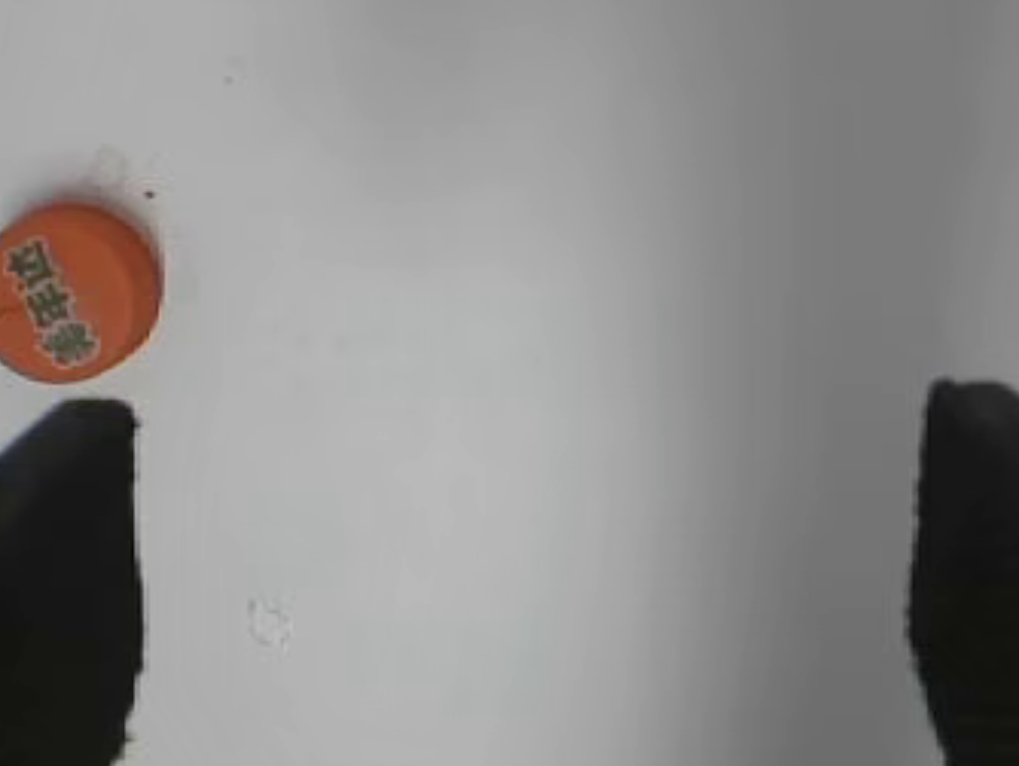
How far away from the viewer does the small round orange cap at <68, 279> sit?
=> 0.247 m
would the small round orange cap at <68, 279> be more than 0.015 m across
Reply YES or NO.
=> YES
